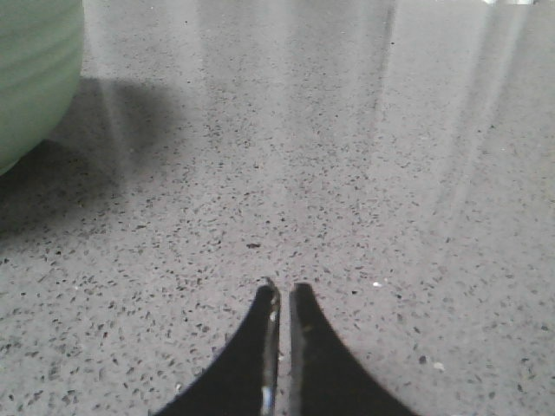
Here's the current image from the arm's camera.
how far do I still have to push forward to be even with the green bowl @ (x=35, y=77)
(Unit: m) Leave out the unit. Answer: 0.091
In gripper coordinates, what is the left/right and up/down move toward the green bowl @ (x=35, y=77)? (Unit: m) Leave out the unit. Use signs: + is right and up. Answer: [-0.104, 0.055]
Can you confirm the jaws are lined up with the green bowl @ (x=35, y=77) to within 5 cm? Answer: No
